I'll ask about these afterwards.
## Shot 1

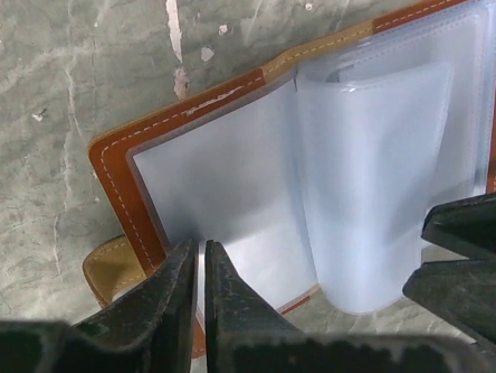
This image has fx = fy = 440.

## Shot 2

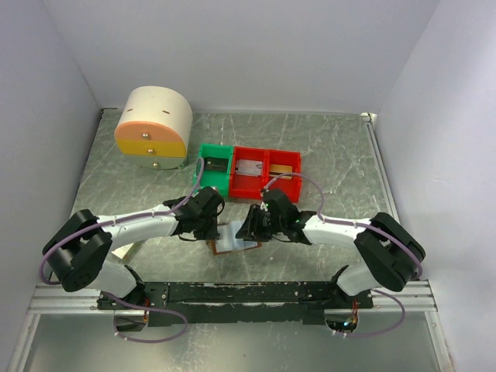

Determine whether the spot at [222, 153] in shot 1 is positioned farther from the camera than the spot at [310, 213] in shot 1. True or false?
false
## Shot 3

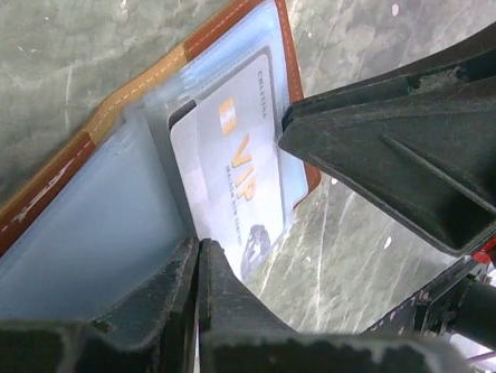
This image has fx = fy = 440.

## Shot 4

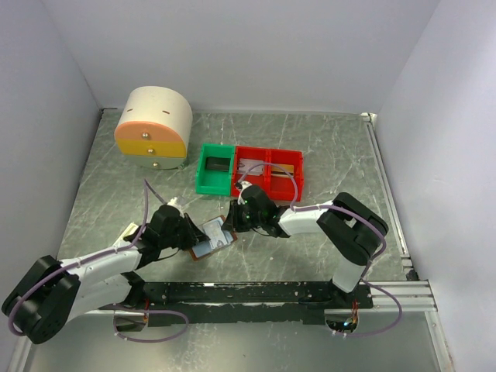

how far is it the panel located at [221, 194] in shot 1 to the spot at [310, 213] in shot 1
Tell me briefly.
Around 3.7 centimeters, point to point.
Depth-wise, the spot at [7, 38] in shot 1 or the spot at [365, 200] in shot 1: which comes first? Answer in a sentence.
The spot at [7, 38] in shot 1 is closer to the camera.
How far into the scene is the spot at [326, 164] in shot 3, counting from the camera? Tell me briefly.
Estimated at 16.9 centimeters.
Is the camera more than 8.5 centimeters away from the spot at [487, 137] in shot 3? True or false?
true
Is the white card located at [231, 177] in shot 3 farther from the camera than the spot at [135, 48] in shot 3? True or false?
true
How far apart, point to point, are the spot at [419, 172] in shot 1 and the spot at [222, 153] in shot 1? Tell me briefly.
Close to 6.9 centimeters.
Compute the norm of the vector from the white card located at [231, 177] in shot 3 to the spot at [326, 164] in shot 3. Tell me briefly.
approx 3.8 centimeters
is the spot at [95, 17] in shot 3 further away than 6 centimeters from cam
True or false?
true
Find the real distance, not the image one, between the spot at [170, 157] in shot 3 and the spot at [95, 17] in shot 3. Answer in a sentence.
My estimate is 4.5 centimeters.
